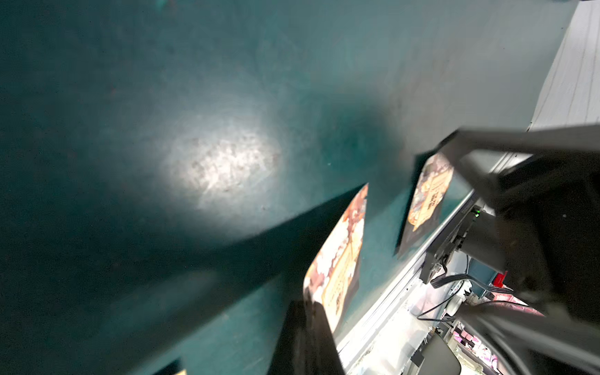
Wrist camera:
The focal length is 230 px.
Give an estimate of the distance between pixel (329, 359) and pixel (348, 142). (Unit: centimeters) That's roughly 7 centimeters.
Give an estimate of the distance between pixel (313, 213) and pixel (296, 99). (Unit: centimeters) That's roughly 5 centimeters.
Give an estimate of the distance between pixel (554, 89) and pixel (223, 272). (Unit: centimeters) That's roughly 63 centimeters.
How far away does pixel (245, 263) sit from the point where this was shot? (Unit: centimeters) The depth is 9 centimeters.
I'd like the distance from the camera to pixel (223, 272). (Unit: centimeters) Pixel (223, 272) sits about 9 centimeters away.
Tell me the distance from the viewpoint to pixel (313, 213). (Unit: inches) 4 inches or so.
